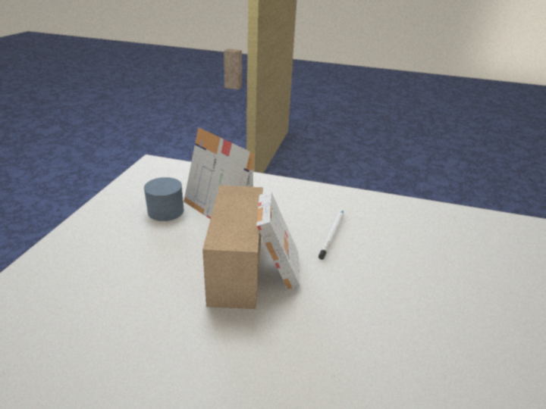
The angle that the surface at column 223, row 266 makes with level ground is 90°.
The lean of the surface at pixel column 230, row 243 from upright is 90°.
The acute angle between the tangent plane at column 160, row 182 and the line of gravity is 90°.
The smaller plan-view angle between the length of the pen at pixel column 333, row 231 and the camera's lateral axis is 68°.
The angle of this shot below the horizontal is 33°.
